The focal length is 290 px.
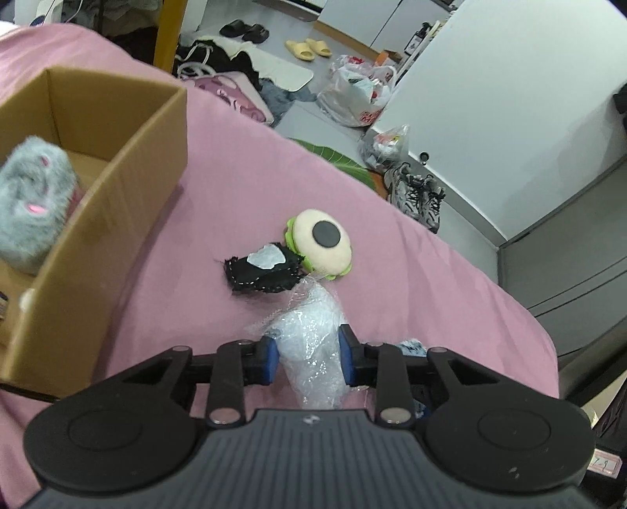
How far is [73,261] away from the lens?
0.094m

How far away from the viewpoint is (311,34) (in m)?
1.623

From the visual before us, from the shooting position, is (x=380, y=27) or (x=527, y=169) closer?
(x=527, y=169)

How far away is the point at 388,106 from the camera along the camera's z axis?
1.058 metres

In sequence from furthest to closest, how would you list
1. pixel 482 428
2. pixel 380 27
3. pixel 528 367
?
1. pixel 380 27
2. pixel 528 367
3. pixel 482 428

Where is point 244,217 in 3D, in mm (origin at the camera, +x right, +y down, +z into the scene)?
(-54, -36, 234)

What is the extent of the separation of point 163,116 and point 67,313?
119mm

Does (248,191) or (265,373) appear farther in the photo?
(248,191)

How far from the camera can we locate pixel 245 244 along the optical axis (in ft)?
0.736

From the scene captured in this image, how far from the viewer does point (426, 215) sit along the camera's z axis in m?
0.991

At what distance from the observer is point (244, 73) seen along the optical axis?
0.935m

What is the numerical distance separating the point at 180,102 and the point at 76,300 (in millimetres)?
132

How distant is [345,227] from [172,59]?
88.5 cm

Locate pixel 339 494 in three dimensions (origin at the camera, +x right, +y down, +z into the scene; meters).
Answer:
(0.005, 0.040, 0.038)

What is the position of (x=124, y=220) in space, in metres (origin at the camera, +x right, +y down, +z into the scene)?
(-0.103, -0.023, 0.136)

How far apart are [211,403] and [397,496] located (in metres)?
0.050

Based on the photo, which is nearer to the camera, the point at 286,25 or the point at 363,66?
the point at 363,66

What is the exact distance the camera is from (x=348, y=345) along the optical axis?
11.7cm

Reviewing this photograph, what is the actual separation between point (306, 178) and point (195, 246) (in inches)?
5.17

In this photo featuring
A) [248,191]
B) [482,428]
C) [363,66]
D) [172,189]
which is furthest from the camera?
[363,66]

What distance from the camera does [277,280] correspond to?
200 mm

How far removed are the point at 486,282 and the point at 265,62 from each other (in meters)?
1.367

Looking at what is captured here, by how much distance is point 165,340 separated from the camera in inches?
6.62
